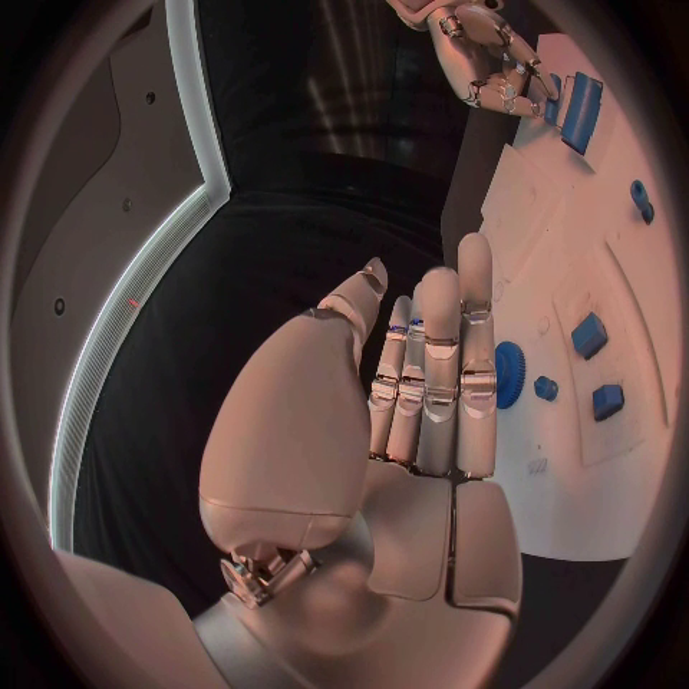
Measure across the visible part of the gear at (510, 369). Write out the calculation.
True span ≈ 5.5 cm
Edges: (510, 342), (510, 406)
Apparent span = 406 - 342 = 64 px
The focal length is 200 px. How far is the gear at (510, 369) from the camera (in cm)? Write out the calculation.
Depth = focal length · true span / apparent span = 200 · 5.5 / 64 = 17.2 cm
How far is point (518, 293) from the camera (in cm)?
17.2
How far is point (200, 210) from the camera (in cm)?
123.8
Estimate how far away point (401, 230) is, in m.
1.041
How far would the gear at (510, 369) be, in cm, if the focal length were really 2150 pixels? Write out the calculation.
Depth = focal length · true span / apparent span = 2150 · 5.5 / 64 = 184.8 cm
